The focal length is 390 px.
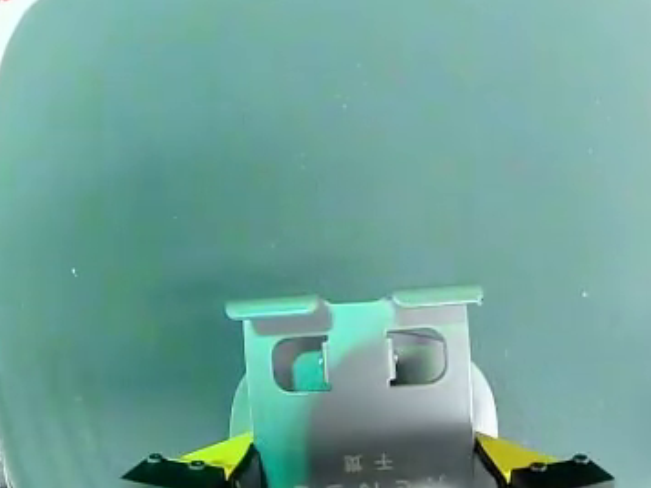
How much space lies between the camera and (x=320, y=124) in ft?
0.587

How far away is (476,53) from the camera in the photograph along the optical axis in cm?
18.1

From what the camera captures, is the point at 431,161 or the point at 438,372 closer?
the point at 438,372

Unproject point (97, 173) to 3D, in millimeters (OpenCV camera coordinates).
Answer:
(-123, -41, 180)

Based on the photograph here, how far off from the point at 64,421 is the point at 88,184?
0.435ft

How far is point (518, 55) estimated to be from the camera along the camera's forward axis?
18.0cm

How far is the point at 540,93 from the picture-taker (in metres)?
0.178

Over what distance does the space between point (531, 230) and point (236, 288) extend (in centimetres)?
14.4

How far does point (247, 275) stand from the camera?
0.172m

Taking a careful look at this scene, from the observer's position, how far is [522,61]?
7.09 inches

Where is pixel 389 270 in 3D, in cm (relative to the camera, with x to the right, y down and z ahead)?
(2.8, 1.2, 17.0)

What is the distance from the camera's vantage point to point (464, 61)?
181 mm

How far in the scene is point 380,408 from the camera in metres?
0.091

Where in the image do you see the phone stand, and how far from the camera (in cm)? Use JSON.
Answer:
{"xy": [363, 452], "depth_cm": 8.9}

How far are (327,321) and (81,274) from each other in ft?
0.499

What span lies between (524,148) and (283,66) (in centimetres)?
12.9

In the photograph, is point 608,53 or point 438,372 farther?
point 608,53
